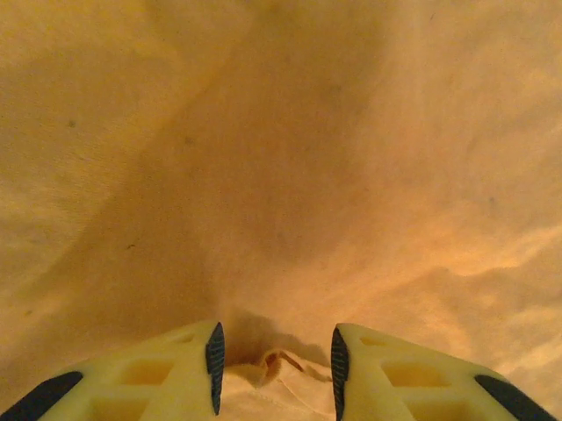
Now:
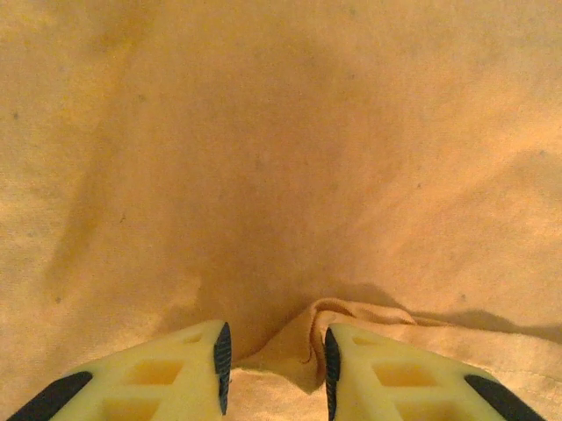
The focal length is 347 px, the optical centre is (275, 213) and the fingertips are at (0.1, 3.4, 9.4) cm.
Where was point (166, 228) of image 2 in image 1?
[169, 263]
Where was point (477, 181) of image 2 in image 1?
[407, 281]
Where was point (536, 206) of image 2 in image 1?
[433, 306]
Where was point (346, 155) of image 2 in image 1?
[338, 244]
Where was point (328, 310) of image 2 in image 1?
[284, 359]
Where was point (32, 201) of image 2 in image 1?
[52, 209]
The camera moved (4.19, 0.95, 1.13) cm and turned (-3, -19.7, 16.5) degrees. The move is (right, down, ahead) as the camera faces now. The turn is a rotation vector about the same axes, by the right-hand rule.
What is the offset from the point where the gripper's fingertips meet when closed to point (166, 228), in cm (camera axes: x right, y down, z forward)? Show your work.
Same point in image 1: (169, 263)
Lens distortion: small
With the camera's turn undone = (169, 263) rotated by (3, 19.7, -16.5) degrees = (305, 253)
Parallax in x = 305 - 166 = 139 px
Pixels from centre = 305 - 275 = 30 px
Depth = (focal length × move right - pixels from centre × move ahead) / parallax = (347 × 4.19 - 30 × 1.13) / 139 = (1453.93 - 33.9) / 139 = 1420.03 / 139 = 10.2 cm
Right of the camera = (x - centre x) × depth / focal length = (166 - 275) × 10.2 / 347 = -3.2 cm
Down from the camera = (y - centre y) × depth / focal length = (228 - 213) × 10.2 / 347 = 0.4 cm
Offset = (right, down, depth) - fingertips = (-3.2, 0.4, 10.2) - (0.1, 3.4, 9.4) = (-3.3, -3.0, 0.8) cm
Is that point where the fingertips would close? no
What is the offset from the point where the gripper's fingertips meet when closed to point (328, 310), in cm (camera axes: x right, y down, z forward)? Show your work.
Same point in image 1: (284, 359)
Lens distortion: small
With the camera's turn undone = (284, 359) rotated by (3, 19.7, -16.5) degrees = (450, 323)
Parallax in x = 450 - 328 = 122 px
Pixels from centre = 450 - 275 = 175 px
Depth = (focal length × move right - pixels from centre × move ahead) / parallax = (347 × 4.19 - 175 × 1.13) / 122 = (1453.93 - 197.75) / 122 = 1256.18 / 122 = 10.3 cm
Right of the camera = (x - centre x) × depth / focal length = (328 - 275) × 10.3 / 347 = 1.6 cm
Down from the camera = (y - centre y) × depth / focal length = (310 - 213) × 10.3 / 347 = 2.9 cm
Offset = (right, down, depth) - fingertips = (1.6, 2.9, 10.3) - (0.1, 3.4, 9.4) = (1.5, -0.5, 0.9) cm
Is that point where the fingertips would close? maybe
